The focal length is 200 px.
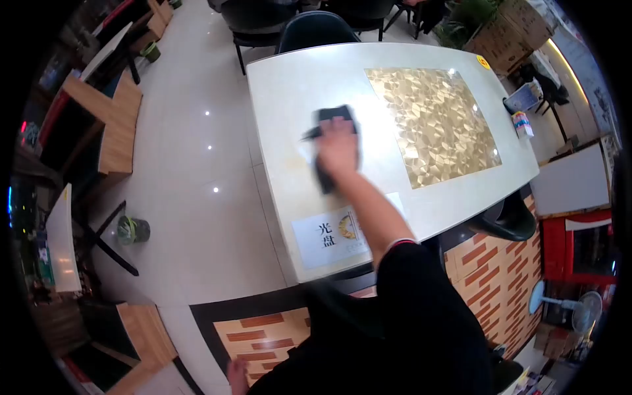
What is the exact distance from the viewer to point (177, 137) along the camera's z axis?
3.835 feet

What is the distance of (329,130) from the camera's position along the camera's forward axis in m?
0.486

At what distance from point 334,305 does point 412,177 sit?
0.428 m

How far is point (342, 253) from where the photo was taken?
47.7cm

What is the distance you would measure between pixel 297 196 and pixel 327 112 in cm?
23.5

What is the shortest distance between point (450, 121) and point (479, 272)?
142.1 cm

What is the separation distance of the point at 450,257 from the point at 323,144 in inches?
53.81

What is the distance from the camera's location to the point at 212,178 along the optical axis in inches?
51.39

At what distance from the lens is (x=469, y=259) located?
48.50 inches

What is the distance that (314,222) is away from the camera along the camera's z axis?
1.597ft

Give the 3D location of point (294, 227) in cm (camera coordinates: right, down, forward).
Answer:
(-5.5, 6.3, 48.7)

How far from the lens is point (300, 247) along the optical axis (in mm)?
477

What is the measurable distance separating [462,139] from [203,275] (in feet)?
6.072

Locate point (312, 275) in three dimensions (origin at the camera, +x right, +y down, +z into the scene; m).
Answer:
(-0.011, 0.178, 0.467)

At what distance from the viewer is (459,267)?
1.227m

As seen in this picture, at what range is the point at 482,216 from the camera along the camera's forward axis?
0.612 m

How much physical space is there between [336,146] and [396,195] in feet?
0.652

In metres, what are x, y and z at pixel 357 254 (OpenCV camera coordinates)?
(0.098, 0.131, 0.475)
